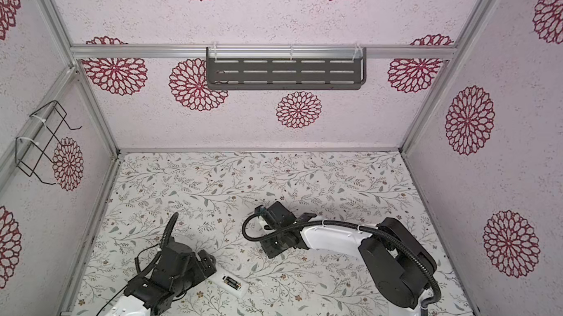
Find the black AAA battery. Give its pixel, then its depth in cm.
(232, 282), 87.7 cm
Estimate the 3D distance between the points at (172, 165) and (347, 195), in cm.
66.5
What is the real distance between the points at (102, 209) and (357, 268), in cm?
86.9
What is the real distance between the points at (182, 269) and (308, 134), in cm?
78.7
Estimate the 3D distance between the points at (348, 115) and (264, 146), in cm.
34.9
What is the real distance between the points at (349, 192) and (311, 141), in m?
0.277
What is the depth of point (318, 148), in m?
1.271
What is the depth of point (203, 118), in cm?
116.5
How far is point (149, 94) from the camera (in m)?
1.080
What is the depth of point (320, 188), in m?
1.118
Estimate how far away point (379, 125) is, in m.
1.205
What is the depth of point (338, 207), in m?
1.064
